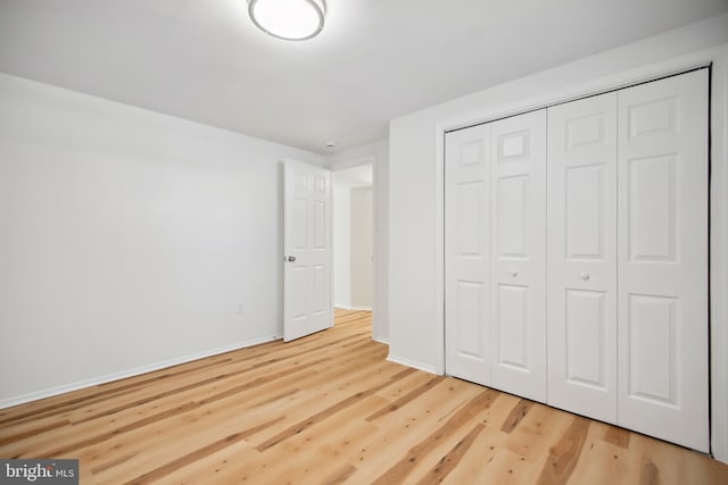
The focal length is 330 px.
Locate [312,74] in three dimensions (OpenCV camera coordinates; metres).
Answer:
(-0.38, -1.23, 2.37)

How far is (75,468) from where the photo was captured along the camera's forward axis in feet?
5.51

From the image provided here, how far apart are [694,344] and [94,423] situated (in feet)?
12.0

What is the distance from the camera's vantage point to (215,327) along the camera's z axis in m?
3.47

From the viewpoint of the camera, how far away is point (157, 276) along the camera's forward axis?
3.06 metres

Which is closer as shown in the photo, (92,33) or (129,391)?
(92,33)

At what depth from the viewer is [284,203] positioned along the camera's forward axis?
3.90 meters

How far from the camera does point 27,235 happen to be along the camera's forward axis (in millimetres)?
2422

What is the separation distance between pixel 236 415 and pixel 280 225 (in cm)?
233

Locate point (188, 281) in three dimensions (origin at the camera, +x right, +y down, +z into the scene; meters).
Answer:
(-1.76, 0.39, 3.27)

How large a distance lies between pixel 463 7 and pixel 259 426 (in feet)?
8.90

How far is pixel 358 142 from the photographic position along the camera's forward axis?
4.02 metres

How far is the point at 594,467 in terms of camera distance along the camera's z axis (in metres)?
1.69

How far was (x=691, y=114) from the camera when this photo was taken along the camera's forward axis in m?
1.85

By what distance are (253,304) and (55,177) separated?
209cm

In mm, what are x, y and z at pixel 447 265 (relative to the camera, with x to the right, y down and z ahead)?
(741, 202, 2885)

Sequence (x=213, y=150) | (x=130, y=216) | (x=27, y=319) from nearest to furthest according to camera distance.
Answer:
(x=27, y=319), (x=130, y=216), (x=213, y=150)

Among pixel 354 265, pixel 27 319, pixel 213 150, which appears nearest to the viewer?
pixel 27 319

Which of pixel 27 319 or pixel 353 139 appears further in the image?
pixel 353 139

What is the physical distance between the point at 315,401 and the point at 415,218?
1.77 metres

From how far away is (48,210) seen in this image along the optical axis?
8.21ft

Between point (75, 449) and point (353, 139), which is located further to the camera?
point (353, 139)

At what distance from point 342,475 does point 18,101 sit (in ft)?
11.1
